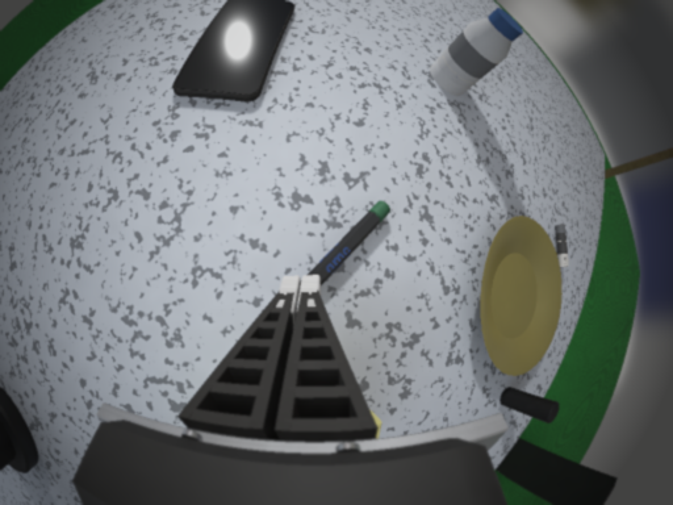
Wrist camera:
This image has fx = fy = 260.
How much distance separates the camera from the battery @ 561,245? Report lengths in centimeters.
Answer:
22.6 cm
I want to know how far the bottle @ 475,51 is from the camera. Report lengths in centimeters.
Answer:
15.3 cm
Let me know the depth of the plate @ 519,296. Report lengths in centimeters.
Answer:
20.1 cm
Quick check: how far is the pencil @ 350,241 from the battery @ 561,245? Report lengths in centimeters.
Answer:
26.4 cm
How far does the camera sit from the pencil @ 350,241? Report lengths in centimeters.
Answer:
15.4 cm
